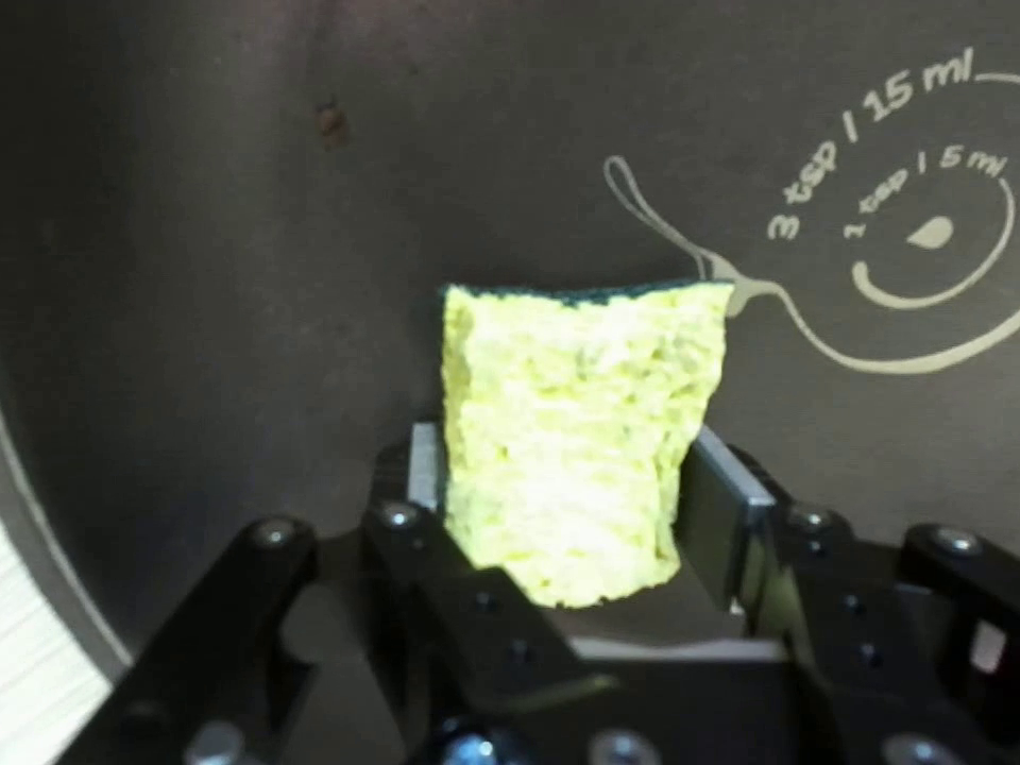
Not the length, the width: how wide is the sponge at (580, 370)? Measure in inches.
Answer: ~1.9 in
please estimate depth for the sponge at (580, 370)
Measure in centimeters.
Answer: ~14.2 cm
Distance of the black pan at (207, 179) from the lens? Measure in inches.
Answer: ~5.5 in
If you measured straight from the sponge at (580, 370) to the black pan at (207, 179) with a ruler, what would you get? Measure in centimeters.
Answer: ~7.5 cm
